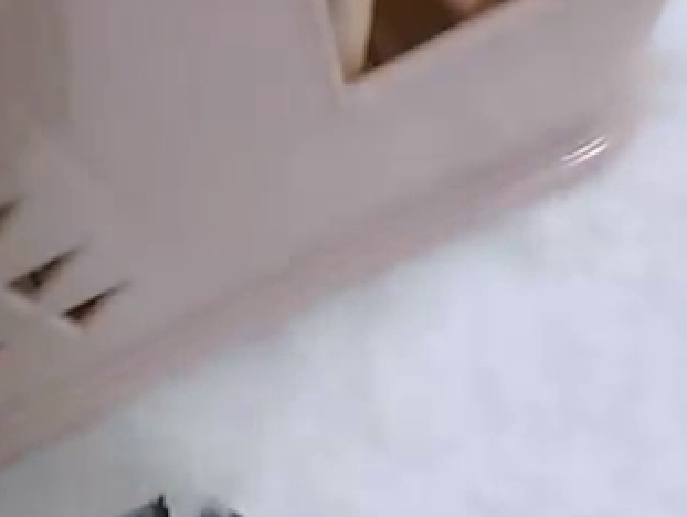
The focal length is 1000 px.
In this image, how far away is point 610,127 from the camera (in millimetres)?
162

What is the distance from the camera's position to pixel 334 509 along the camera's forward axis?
154mm

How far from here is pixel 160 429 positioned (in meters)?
0.156

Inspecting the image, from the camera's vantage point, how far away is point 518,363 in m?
0.159

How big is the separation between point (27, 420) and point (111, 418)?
0.044 feet

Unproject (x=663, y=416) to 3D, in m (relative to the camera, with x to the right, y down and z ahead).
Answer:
(0.047, 0.023, 0.156)

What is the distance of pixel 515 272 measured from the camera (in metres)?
0.162

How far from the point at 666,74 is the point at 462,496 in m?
0.073

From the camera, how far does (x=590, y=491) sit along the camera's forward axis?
15.4 centimetres

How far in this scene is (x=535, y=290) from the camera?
161 millimetres

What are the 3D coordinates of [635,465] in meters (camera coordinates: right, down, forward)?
(0.042, 0.031, 0.155)

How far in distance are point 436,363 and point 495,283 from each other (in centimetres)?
1.6

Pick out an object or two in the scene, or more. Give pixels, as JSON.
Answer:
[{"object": "basket", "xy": [67, 133]}]

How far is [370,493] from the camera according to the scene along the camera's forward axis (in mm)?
154

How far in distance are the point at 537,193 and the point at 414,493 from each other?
0.162 ft
